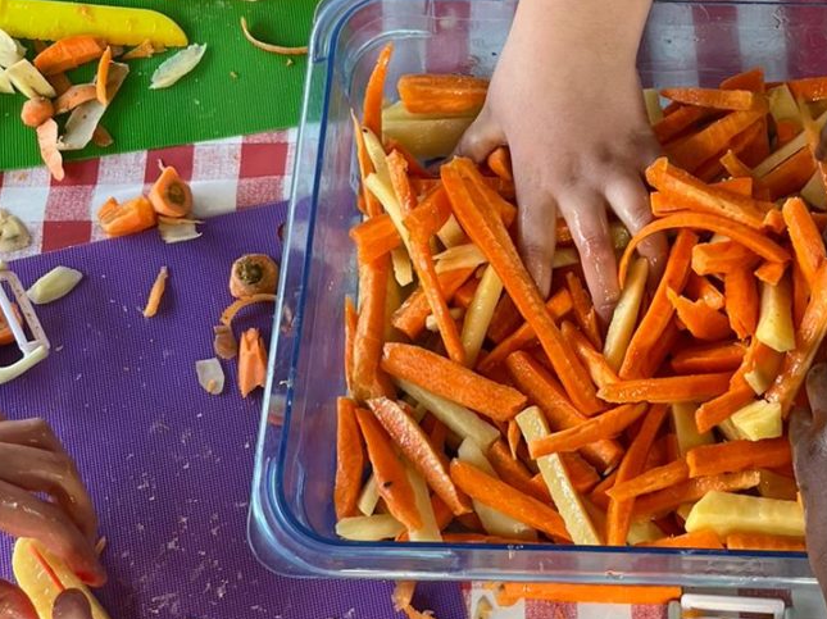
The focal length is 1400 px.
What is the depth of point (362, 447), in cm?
69.9
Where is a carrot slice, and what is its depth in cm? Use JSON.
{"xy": [516, 278], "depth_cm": 70.6}
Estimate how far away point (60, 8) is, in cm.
87.7
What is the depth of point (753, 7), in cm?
81.5
